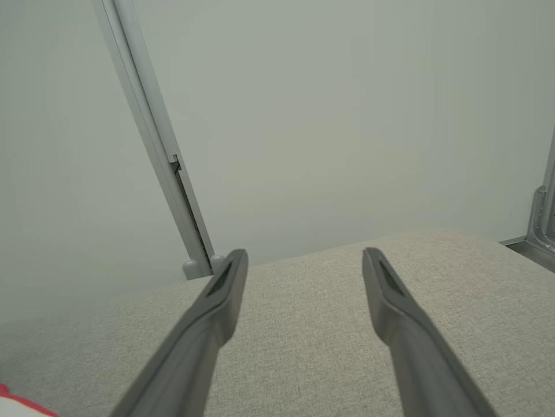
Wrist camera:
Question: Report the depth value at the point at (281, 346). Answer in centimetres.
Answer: about 25.1 centimetres

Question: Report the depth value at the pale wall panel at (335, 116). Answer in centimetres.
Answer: about 65.9 centimetres

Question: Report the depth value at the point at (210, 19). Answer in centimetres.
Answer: about 58.2 centimetres

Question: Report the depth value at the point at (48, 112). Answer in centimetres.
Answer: about 61.1 centimetres

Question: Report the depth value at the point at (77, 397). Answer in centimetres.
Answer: about 24.2 centimetres

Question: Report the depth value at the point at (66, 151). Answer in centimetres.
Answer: about 63.8 centimetres

